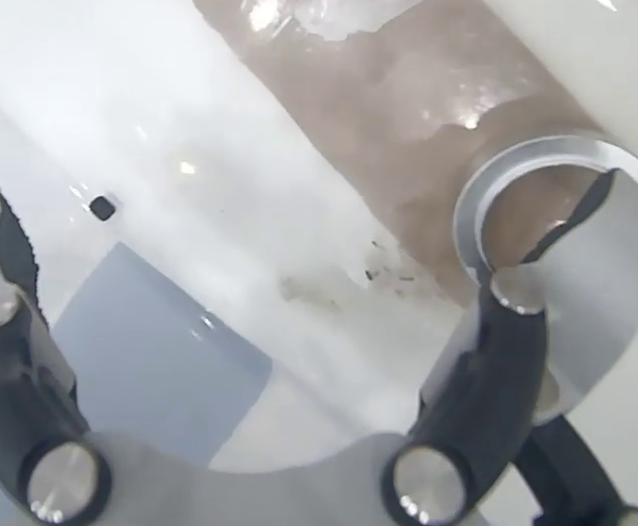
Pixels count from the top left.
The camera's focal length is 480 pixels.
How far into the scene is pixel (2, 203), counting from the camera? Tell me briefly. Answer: Maybe 99 mm.
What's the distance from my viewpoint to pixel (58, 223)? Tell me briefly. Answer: Approximately 181 mm.
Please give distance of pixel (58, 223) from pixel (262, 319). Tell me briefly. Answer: 89 mm
